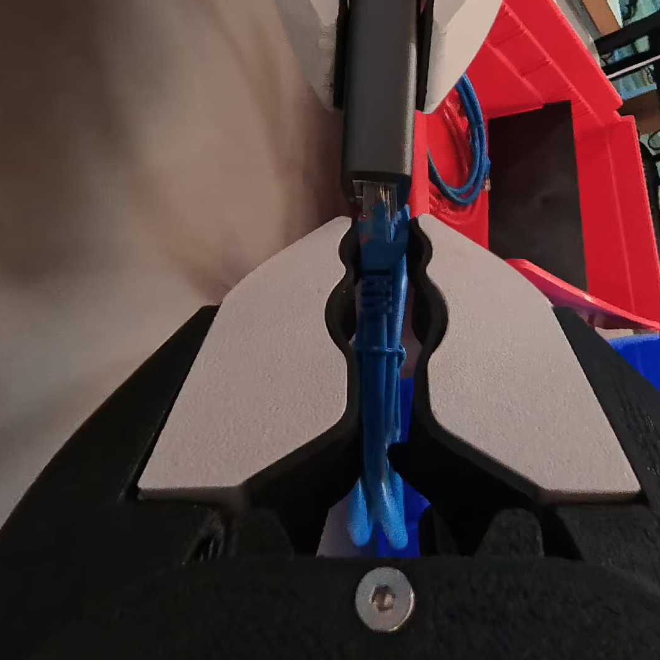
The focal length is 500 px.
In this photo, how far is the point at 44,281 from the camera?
0.18 m

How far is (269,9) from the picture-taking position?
0.857 feet

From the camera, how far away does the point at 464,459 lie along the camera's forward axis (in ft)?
0.23

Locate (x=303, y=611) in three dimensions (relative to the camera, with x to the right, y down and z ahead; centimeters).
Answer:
(-0.2, 2.7, 5.5)

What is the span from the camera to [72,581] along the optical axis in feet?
0.21

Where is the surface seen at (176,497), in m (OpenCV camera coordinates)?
(-0.018, 0.020, 0.070)

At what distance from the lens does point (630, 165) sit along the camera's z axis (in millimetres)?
425

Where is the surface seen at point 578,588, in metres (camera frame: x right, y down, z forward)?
(0.026, 0.026, 0.053)

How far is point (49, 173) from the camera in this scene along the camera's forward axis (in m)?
0.19

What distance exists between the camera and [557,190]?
0.38 m

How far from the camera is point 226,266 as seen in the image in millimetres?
233

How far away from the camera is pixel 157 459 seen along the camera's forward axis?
0.07 meters
